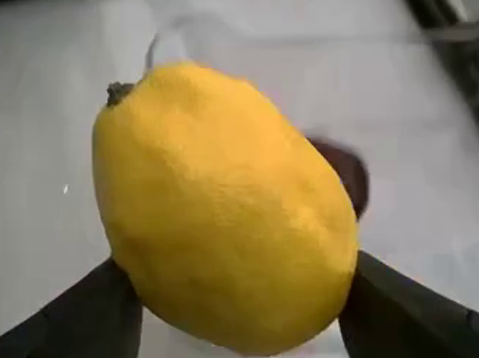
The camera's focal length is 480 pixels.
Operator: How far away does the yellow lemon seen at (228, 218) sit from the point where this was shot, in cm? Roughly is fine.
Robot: approx. 8 cm
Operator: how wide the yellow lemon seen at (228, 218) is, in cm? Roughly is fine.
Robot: approx. 4 cm
